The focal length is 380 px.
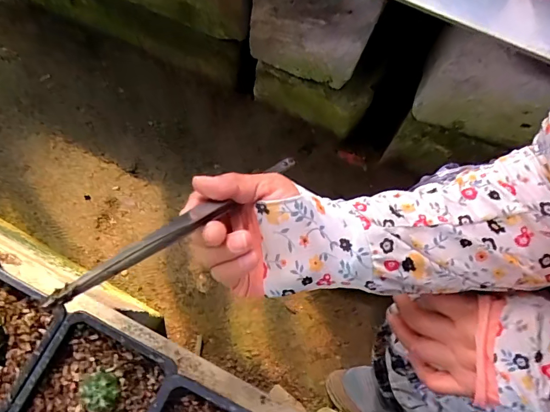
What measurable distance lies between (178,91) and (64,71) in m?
0.282

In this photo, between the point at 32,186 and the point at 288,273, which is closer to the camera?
the point at 288,273

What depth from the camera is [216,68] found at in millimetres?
846

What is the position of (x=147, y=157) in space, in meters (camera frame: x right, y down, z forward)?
(-0.294, -0.111, 0.857)

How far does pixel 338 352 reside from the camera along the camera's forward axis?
2.507 ft

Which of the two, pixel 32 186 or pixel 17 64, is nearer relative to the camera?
pixel 32 186

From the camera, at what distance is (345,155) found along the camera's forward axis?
86.4cm

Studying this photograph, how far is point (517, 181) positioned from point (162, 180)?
689mm

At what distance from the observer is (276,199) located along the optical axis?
291 millimetres

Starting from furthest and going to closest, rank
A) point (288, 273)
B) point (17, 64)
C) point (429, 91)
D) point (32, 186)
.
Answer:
point (17, 64), point (32, 186), point (429, 91), point (288, 273)

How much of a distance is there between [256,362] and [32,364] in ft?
1.670

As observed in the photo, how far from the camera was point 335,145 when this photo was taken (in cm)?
87.1

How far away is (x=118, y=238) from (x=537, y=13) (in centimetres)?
78.9

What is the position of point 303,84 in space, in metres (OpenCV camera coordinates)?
(0.053, -0.235, 0.747)

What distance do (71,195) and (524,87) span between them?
0.860 metres

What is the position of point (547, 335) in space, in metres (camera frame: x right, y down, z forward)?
(0.208, 0.099, 0.314)

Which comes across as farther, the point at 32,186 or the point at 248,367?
the point at 32,186

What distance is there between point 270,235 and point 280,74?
531 millimetres

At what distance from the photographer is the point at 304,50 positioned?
68.0 cm

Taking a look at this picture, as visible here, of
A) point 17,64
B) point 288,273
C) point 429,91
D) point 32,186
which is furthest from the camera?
point 17,64

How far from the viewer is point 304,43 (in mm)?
655

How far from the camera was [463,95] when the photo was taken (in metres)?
0.649

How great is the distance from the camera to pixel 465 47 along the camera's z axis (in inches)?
22.99
